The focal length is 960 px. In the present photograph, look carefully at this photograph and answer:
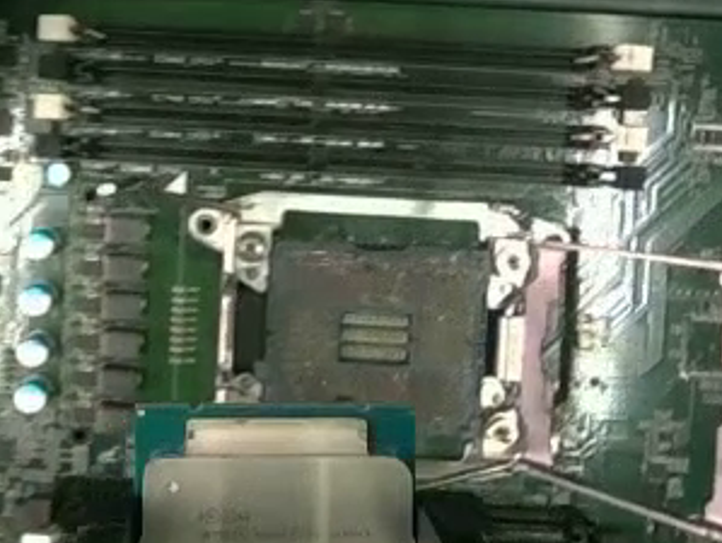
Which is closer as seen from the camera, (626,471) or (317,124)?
(317,124)

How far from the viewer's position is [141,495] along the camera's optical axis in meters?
0.152

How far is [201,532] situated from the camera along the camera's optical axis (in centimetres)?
15.3

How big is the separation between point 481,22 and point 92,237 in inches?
4.75

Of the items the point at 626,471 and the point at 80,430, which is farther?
the point at 626,471

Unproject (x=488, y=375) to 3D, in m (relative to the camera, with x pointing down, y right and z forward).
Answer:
(0.027, 0.034, 0.271)

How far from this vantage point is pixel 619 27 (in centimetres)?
26.4

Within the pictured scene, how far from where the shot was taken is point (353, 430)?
0.530ft

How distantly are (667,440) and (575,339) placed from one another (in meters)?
0.038

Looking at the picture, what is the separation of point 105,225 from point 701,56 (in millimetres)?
169

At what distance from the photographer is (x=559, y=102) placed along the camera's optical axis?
26.4cm

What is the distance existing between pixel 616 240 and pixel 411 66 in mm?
73

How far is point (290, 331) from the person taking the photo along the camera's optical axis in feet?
0.863

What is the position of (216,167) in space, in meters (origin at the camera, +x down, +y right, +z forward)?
(-0.028, -0.039, 0.257)

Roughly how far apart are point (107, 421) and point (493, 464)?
105 millimetres

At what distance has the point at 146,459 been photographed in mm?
151

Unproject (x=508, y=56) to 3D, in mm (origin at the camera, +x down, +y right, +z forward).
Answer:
(-58, 39, 262)

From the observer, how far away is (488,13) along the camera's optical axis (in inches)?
10.25

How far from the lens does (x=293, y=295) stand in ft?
0.858
